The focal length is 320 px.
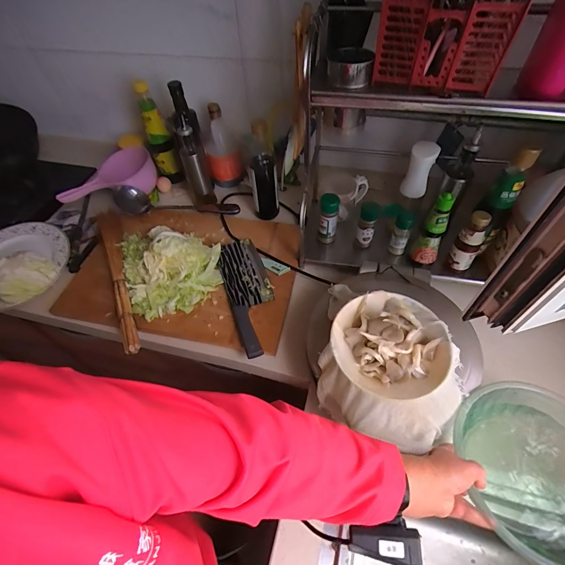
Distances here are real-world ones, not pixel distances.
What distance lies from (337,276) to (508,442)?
425 millimetres

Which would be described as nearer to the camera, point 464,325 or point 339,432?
point 339,432

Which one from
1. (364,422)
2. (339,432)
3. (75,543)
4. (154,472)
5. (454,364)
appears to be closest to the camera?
(75,543)

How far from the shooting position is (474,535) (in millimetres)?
602

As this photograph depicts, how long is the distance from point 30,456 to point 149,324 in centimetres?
53.0

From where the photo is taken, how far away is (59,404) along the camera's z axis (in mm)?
184

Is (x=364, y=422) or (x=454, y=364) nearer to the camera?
(x=364, y=422)

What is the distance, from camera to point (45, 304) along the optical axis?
703 mm

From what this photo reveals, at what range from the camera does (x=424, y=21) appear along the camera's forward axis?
449mm

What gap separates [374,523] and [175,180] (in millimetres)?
972

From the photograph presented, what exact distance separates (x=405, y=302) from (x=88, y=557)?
0.490m

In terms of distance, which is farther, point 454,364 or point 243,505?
point 454,364

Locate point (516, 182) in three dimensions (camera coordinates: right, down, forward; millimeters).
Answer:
(409, -174, 567)

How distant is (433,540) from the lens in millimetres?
608

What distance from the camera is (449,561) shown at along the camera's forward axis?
1.935 ft

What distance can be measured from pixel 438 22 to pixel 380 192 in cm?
47.6

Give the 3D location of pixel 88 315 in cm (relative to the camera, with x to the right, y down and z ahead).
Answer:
(-41.7, 7.1, 69.9)

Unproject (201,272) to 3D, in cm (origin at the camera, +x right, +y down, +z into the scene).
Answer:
(-18.3, -2.2, 73.5)

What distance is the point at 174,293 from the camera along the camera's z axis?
69.5 cm

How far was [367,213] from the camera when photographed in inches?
26.81

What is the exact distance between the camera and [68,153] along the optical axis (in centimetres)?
109.1

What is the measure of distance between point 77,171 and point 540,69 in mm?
1228

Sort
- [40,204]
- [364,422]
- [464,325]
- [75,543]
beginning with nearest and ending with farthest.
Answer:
[75,543], [364,422], [464,325], [40,204]
